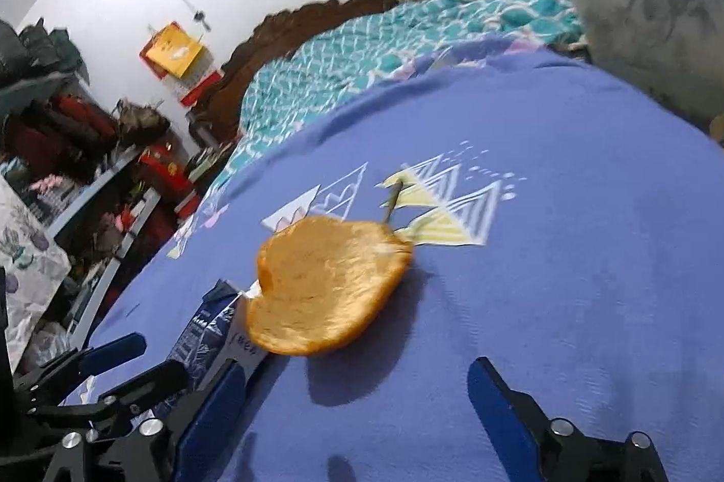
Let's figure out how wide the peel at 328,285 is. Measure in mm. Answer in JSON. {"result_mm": 76}
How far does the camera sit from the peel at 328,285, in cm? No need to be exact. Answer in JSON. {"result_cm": 17}
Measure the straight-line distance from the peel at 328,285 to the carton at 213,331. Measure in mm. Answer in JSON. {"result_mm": 76}
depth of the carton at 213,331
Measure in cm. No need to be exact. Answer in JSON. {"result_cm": 17}
